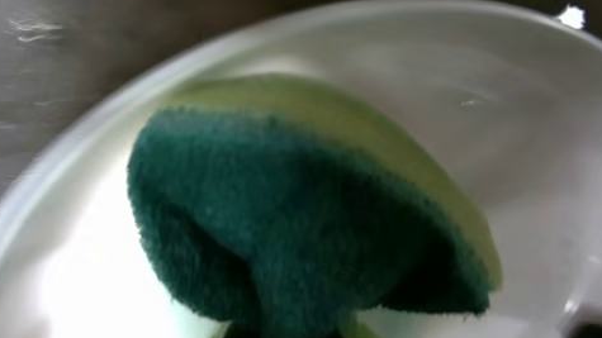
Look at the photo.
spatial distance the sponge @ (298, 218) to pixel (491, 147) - 0.064 metres
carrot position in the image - Carrot not found
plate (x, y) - (589, 167)
